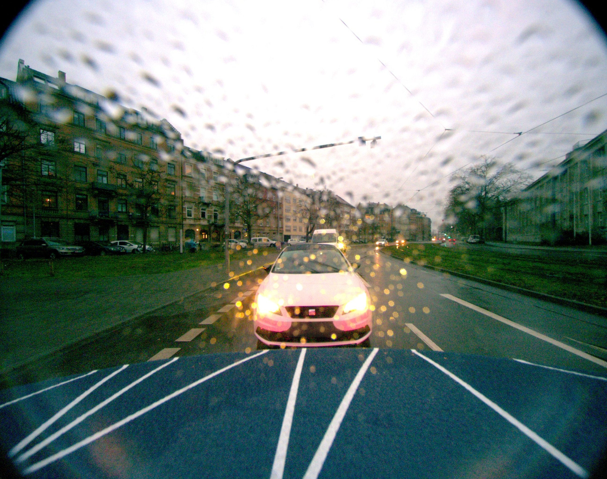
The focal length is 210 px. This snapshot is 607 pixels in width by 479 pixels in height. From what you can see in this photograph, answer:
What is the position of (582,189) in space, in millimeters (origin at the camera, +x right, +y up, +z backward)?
(36768, 6970, -28252)

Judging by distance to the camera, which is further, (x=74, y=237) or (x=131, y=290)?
(x=74, y=237)

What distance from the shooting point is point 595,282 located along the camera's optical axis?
6.73 m

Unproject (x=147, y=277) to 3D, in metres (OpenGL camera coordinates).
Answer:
(-6.91, -1.56, -9.39)

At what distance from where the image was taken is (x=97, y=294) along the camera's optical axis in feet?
21.0

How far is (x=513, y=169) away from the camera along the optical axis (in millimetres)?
36838

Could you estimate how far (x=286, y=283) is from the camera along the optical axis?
353 cm

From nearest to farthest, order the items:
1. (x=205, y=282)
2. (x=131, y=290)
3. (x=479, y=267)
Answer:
1. (x=131, y=290)
2. (x=205, y=282)
3. (x=479, y=267)

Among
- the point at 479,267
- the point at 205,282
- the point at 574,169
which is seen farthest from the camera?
the point at 574,169

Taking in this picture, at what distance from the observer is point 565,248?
2118 cm

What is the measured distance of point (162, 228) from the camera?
33.7 metres

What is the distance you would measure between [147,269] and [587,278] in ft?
62.5

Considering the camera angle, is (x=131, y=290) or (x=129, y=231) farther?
(x=129, y=231)

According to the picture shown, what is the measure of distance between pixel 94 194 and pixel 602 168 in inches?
2378

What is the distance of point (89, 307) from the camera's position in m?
5.31

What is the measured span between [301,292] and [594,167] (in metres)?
42.5

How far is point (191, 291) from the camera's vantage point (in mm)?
7255

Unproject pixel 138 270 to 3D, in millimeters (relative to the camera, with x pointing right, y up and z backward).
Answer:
(-8537, -1497, -10965)

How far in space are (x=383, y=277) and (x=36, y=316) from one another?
33.2 feet

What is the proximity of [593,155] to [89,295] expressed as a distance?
47077 millimetres

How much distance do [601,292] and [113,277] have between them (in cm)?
1656

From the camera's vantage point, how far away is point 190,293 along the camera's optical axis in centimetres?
690

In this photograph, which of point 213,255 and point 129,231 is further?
point 129,231
